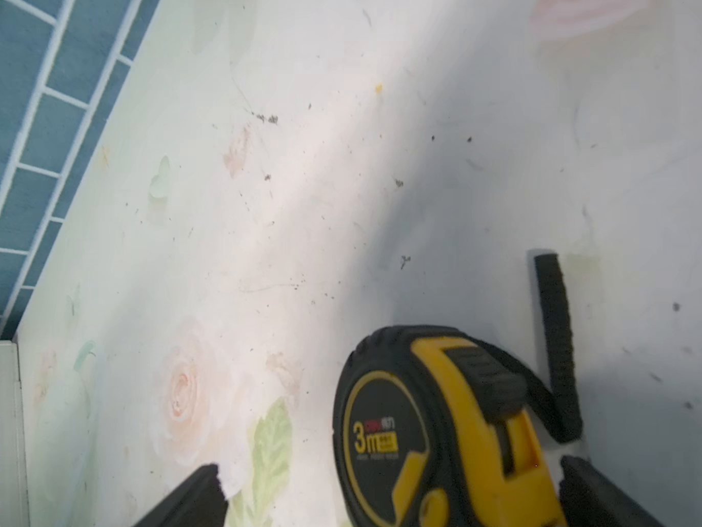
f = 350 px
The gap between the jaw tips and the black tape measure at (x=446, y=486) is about 0.02 m.
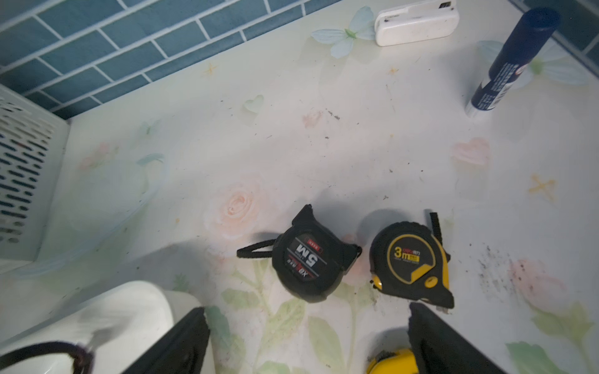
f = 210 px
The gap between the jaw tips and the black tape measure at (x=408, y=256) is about 0.12 m.
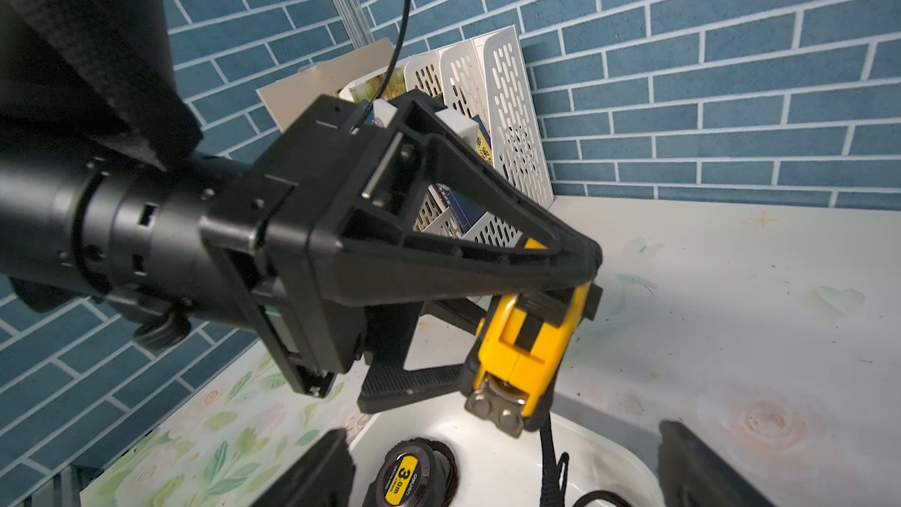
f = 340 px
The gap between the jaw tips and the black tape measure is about 0.24 m.
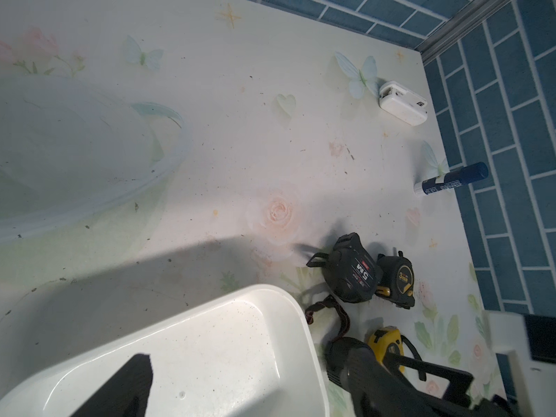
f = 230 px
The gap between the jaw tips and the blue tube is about 0.45 m.
